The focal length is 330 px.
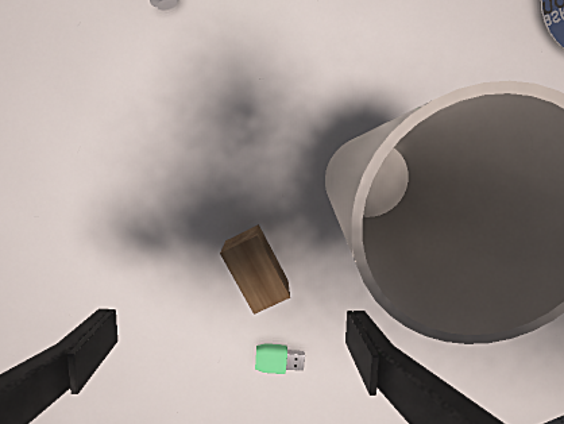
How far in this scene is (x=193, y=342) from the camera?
219mm

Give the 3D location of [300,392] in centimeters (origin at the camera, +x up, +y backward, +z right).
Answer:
(-12.5, -23.0, 1.2)

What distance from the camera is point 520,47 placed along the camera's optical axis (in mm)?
188

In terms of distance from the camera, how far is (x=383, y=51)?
0.18 metres

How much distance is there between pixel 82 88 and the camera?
0.18m

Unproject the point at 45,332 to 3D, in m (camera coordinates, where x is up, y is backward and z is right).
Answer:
(-0.082, -0.214, -0.162)

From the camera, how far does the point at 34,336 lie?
8.43 inches

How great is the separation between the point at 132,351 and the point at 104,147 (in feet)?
0.45

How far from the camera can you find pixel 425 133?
5.77 inches

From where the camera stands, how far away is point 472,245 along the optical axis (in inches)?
5.35

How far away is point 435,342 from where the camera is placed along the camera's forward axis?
22.5 centimetres

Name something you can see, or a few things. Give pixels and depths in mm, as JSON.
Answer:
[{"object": "cup", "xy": [482, 209], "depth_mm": 139}, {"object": "block", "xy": [255, 269], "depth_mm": 183}, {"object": "plug", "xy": [278, 359], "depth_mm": 214}]
